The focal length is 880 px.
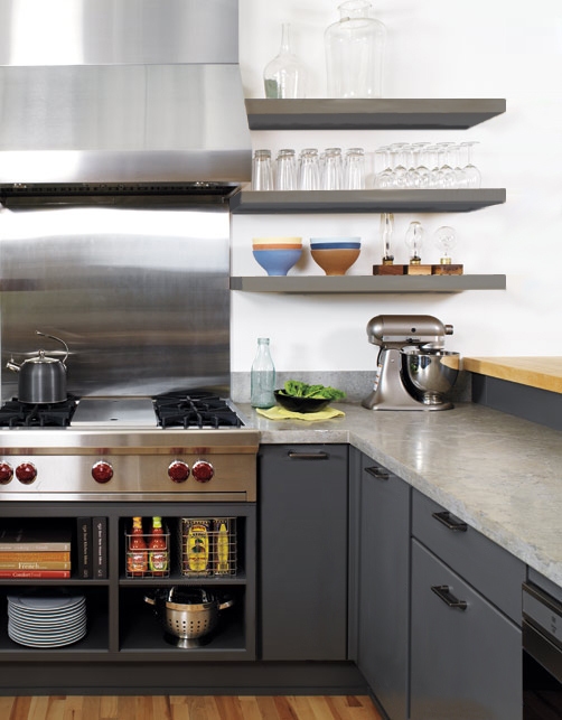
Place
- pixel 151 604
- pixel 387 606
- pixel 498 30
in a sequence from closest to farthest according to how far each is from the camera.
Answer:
pixel 387 606 → pixel 151 604 → pixel 498 30

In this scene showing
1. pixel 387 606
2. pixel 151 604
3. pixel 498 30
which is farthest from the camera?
pixel 498 30

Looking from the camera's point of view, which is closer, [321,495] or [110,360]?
[321,495]

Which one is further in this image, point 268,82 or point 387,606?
point 268,82

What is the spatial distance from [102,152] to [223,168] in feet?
1.29

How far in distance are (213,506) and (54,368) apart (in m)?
0.77

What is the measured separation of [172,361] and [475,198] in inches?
51.2

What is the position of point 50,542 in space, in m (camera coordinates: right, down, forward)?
(-0.72, 0.57, 2.78)

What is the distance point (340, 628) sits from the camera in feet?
9.32

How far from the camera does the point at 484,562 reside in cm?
169

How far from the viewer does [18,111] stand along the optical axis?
9.55 ft

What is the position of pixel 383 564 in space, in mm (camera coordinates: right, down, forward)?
(285, 571, 2457)

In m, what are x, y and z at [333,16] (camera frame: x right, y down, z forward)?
(0.20, -1.33, 3.41)

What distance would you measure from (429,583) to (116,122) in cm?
179

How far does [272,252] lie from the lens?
3256mm

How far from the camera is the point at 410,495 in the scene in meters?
2.19

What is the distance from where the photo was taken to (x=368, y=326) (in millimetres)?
3287

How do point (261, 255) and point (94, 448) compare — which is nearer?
point (94, 448)

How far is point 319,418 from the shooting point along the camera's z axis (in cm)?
295

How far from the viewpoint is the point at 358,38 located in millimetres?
3260

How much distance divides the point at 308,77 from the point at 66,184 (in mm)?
1068

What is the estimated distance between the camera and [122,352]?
3.44m

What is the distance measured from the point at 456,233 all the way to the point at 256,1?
1.18 m
